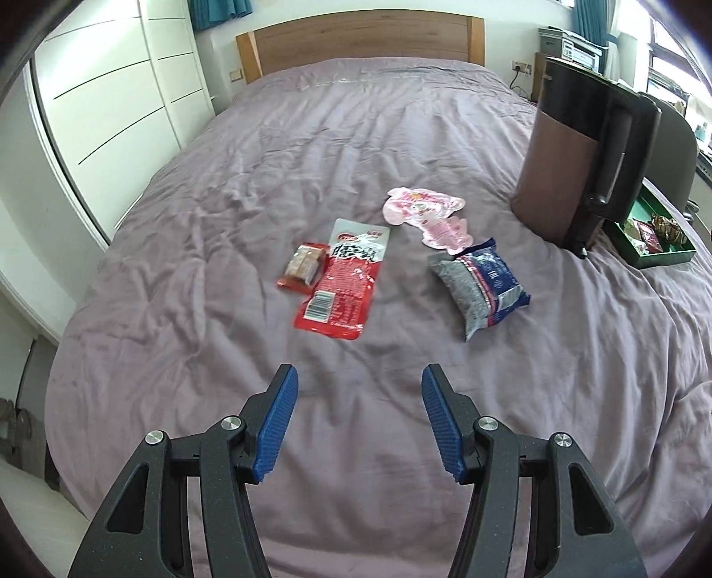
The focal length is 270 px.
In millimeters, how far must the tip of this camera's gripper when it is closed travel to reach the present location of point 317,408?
91

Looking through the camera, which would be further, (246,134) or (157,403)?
(246,134)

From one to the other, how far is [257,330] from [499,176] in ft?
1.38

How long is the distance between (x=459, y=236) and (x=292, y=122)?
0.59 m

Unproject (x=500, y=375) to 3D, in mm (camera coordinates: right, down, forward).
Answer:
(117, 61, 196)

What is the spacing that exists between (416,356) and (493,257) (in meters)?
0.12

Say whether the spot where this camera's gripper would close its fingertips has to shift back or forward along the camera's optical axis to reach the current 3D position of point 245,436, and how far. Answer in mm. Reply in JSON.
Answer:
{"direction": "back", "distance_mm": 59}

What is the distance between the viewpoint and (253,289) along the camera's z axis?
271 mm

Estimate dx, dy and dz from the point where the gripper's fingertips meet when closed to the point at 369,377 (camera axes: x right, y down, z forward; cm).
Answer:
(1.0, 2.6, 8.0)

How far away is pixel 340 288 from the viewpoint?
0.26 metres

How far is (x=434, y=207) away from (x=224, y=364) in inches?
11.32

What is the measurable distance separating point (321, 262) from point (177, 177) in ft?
1.71

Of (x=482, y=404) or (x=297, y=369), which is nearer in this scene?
(x=482, y=404)

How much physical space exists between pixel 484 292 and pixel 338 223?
0.18 metres

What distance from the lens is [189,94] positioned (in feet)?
3.34

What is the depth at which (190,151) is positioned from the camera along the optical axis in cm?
61.3

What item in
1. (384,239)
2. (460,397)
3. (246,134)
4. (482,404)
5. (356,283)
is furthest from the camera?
(246,134)

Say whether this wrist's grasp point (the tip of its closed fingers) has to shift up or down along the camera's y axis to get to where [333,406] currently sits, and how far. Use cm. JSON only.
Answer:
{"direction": "down", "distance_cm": 4.7}

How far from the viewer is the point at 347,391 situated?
206 millimetres

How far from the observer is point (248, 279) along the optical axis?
279 mm

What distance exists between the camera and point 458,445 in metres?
0.07

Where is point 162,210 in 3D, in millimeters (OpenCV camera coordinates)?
(-381, -175, 414)

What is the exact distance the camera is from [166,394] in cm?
20.9

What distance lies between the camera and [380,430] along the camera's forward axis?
0.607ft

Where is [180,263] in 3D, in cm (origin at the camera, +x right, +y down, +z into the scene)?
(-24.3, -5.1, 31.5)

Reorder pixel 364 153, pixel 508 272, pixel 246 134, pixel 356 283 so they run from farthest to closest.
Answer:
pixel 246 134, pixel 364 153, pixel 356 283, pixel 508 272

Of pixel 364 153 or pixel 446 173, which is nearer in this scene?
pixel 446 173
